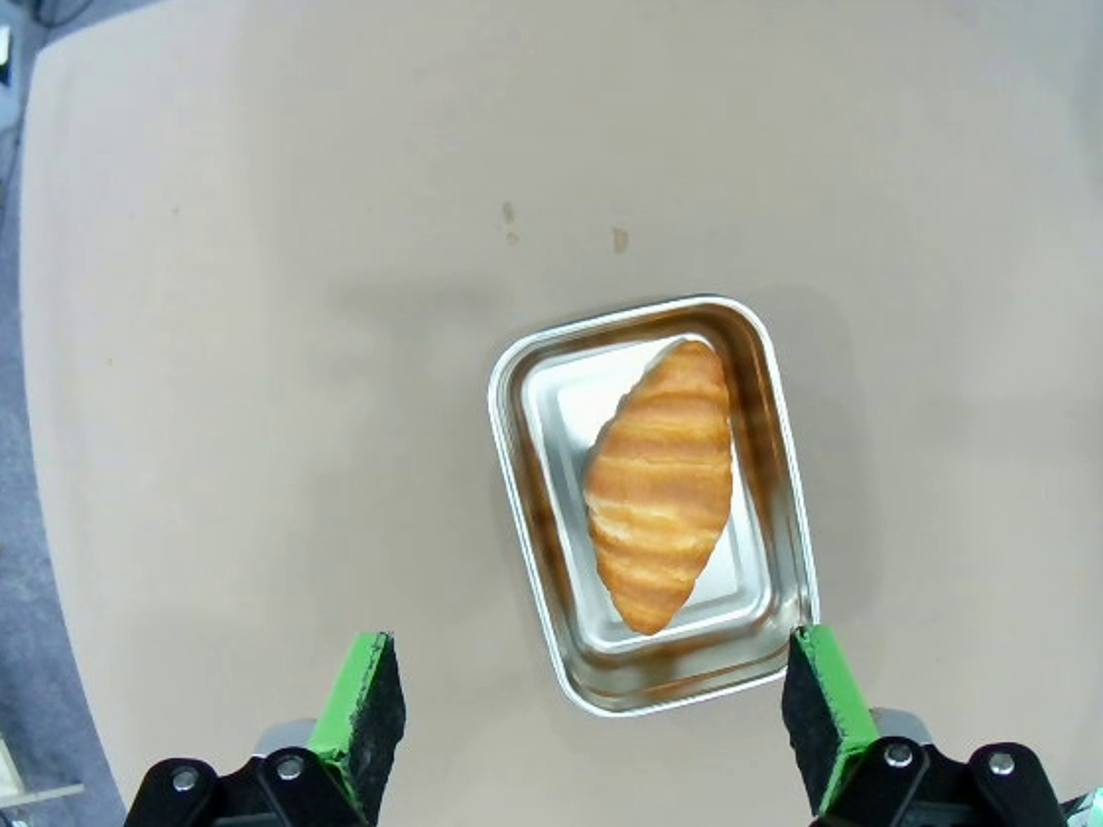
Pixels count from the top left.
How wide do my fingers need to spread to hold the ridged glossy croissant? roughly 6.8 cm
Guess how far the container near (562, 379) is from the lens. roughly 35.6 cm
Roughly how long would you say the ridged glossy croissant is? roughly 13.3 cm
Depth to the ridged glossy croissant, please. roughly 32.0 cm
